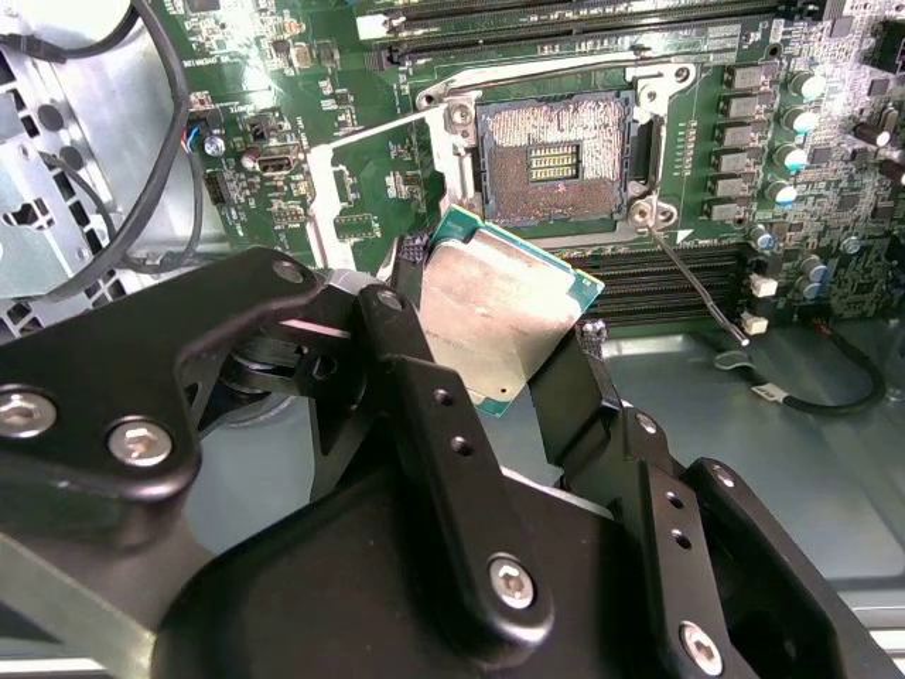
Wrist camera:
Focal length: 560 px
Would you say the bare socket seen at column 555, row 154 is wider than 4 inches? Write 1 for yes and 0 for no.
Answer: 0
When you look at this picture and think about how far things are from the camera, which would you say is nearer, the green board seen at column 341, row 84 or the chip seen at column 504, row 317?
Answer: the chip
